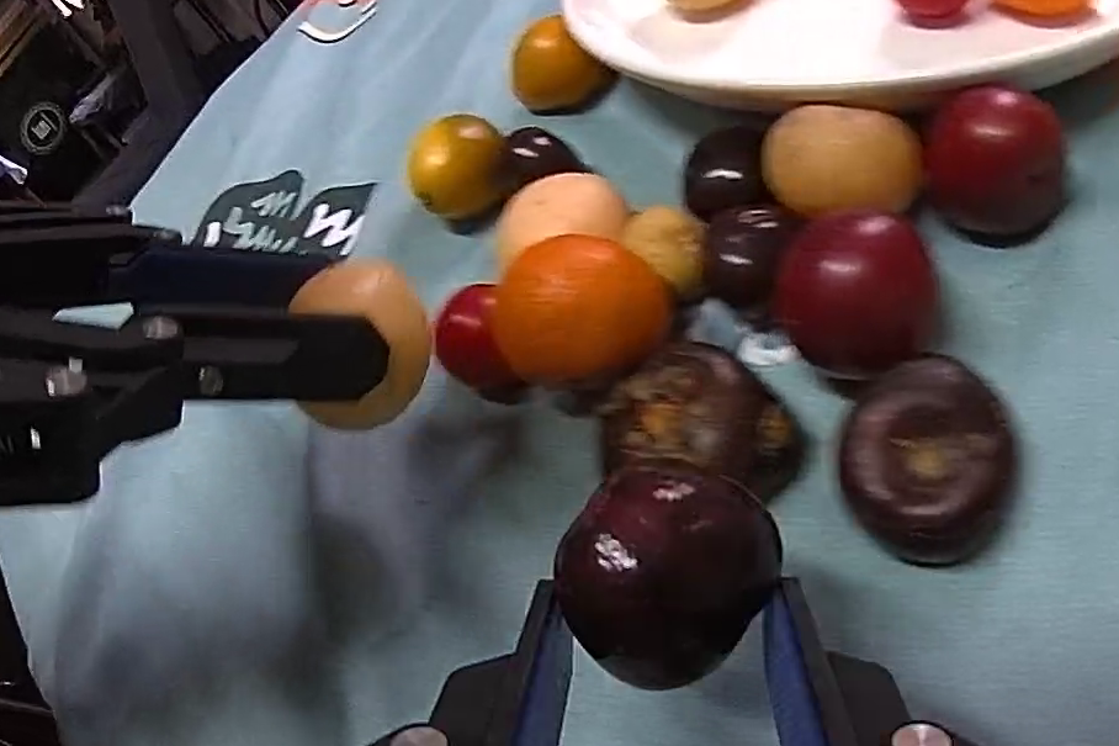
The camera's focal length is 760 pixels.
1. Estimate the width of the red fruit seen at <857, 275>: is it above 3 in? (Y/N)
N
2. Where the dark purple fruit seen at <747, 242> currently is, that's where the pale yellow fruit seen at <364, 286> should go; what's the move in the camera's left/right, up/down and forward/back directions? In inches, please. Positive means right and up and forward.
[3.4, 0.6, 1.4]
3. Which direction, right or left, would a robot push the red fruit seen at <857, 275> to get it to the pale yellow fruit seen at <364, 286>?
left
